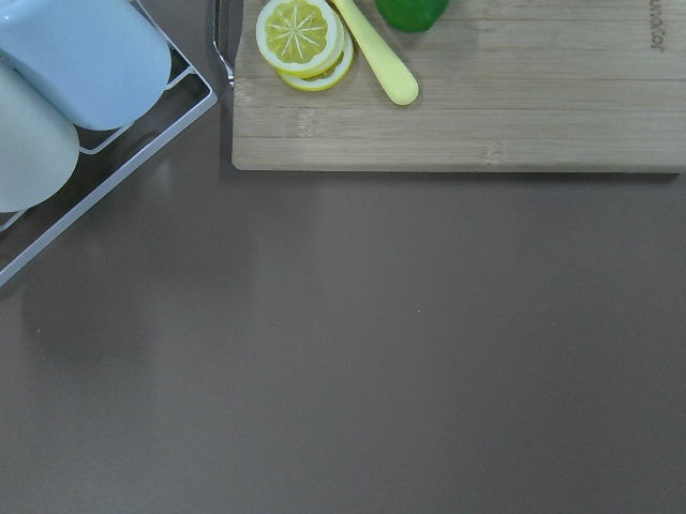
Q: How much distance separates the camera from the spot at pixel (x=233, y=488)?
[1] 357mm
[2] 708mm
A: 1
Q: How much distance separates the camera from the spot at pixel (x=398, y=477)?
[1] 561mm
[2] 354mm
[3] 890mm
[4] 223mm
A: 2
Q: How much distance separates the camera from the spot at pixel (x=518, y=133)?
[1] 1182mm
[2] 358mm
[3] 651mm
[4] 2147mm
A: 2
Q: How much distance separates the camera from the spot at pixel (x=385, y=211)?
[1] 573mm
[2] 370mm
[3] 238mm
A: 2
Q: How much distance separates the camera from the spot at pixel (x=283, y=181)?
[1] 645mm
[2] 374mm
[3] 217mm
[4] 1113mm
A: 2
